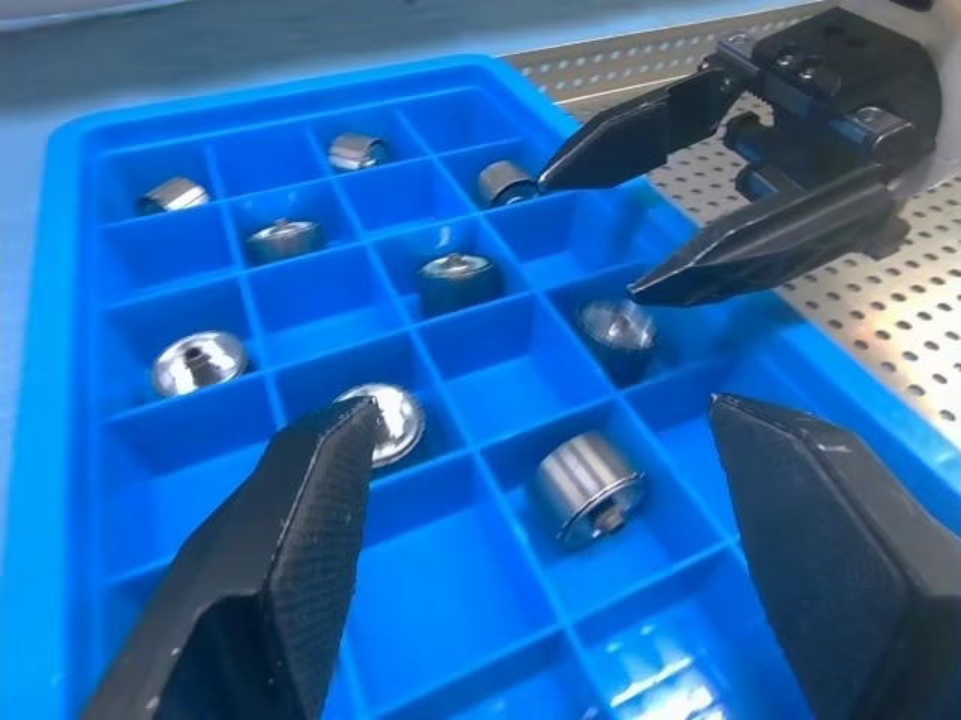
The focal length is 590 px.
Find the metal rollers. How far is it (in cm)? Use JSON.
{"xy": [452, 279], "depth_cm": 23.9}
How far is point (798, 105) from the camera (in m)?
0.18
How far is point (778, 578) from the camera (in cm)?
8.1
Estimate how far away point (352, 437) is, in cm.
9.2
